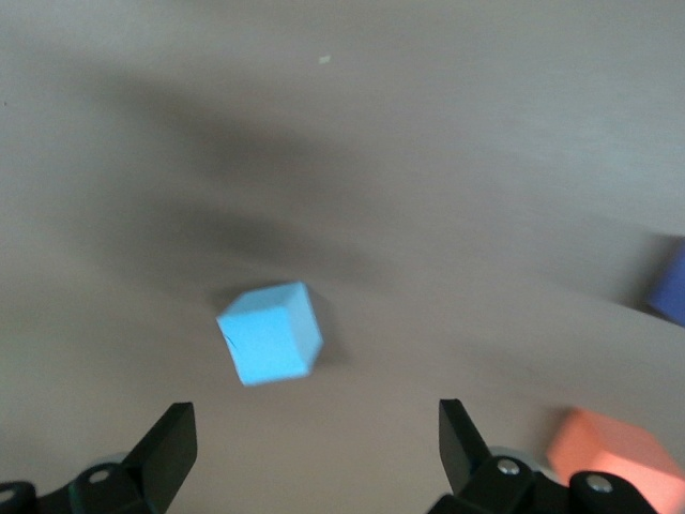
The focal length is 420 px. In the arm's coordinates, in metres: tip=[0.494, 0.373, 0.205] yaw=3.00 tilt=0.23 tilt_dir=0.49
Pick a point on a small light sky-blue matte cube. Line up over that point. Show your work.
Small light sky-blue matte cube: at (270, 329)
Spot straight below the gripper: (374, 269)
Offset right in the image ~ -0.073 m
Offset up in the image ~ -0.033 m
Image right, in the arm's axes = (cos(yaw), sin(yaw)) = (cos(3.00), sin(3.00)) = (-0.990, 0.141)
Image up, in the arm's axes = (-sin(yaw), cos(yaw)) = (-0.141, -0.990)
Move = offset right * image right + offset up * image up = -0.073 * (-0.990, 0.141) + (-0.033) * (-0.141, -0.990) = (0.077, 0.022) m
New position = tip + move = (0.494, 0.373) + (0.077, 0.022) = (0.571, 0.395) m
Distance to move = sqrt(0.077**2 + 0.022**2) = 0.080 m
Lined up already (within 0.02 m)? 0.080 >= 0.02, so no
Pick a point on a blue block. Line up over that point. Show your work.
Blue block: at (667, 299)
Spot straight below the gripper: (374, 269)
Offset right in the image ~ 0.225 m
Offset up in the image ~ -0.010 m
Image right, in the arm's axes = (cos(yaw), sin(yaw)) = (cos(3.00), sin(3.00)) = (-0.990, 0.141)
Image up, in the arm's axes = (-sin(yaw), cos(yaw)) = (-0.141, -0.990)
Move = offset right * image right + offset up * image up = 0.225 * (-0.990, 0.141) + (-0.010) * (-0.141, -0.990) = (-0.221, 0.042) m
New position = tip + move = (0.494, 0.373) + (-0.221, 0.042) = (0.273, 0.415) m
Distance to move = sqrt((-0.221)**2 + 0.042**2) = 0.225 m
Lined up already (within 0.02 m)? 0.225 >= 0.02, so no
